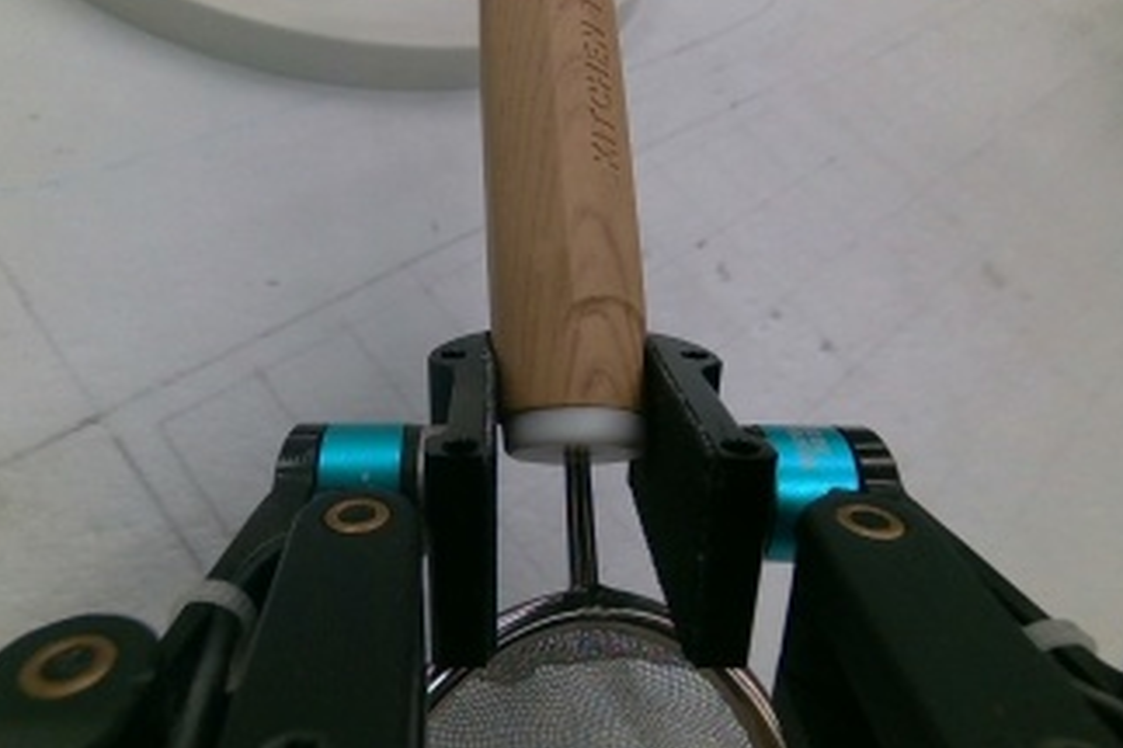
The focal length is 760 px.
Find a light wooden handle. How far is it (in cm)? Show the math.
Position in the image: (558, 151)
Endpoints: (490, 187), (632, 180)
Size in the image = √((632 - 490)² + (187 - 180)²) = 142 px
Physical size ≈ 1.7 cm
Distance from the camera = focal length × physical size / size in the image = 760 × 1.7 / 142 = 9.1 cm
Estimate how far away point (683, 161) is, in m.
0.207
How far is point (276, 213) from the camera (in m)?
0.159
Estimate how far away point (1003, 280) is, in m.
0.220
